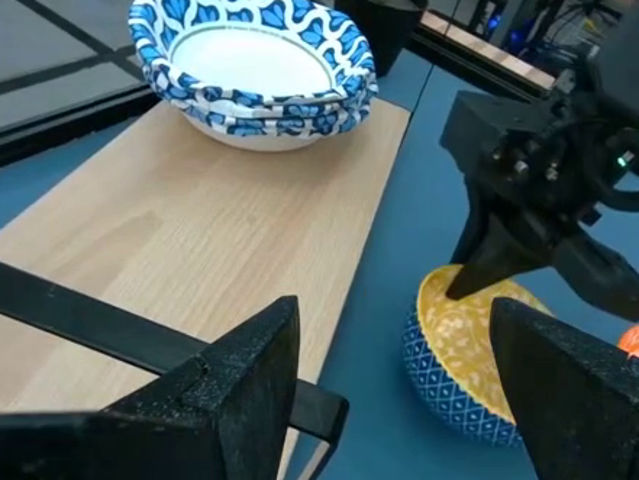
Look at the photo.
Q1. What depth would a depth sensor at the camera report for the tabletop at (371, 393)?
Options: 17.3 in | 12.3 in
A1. 12.3 in

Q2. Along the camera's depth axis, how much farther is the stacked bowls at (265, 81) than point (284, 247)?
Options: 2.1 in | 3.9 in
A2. 3.9 in

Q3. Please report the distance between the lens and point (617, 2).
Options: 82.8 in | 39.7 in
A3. 82.8 in

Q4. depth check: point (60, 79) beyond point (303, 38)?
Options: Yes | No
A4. Yes

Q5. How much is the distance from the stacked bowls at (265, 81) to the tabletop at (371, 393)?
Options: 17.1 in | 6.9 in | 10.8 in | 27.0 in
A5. 10.8 in

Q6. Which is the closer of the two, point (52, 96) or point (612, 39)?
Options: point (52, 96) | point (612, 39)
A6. point (612, 39)

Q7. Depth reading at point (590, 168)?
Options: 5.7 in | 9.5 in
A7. 9.5 in

